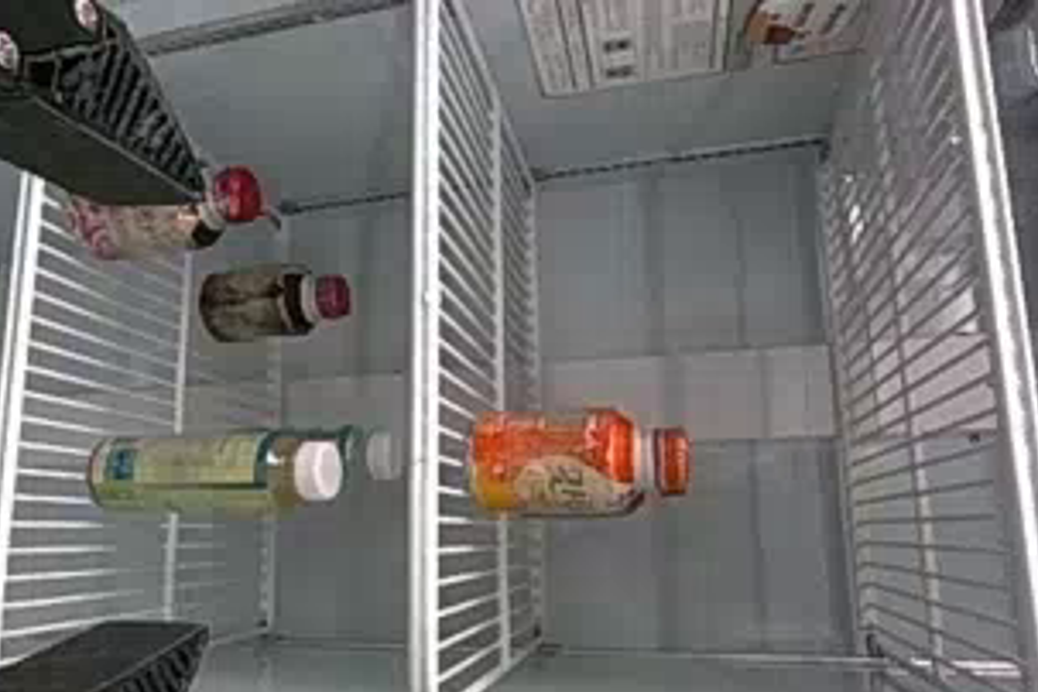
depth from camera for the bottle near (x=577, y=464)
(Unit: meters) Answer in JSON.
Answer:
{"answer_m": 0.44}
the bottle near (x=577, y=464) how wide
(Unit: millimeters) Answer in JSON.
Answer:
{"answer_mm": 62}
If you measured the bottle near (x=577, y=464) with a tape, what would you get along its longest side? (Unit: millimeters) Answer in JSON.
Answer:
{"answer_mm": 129}
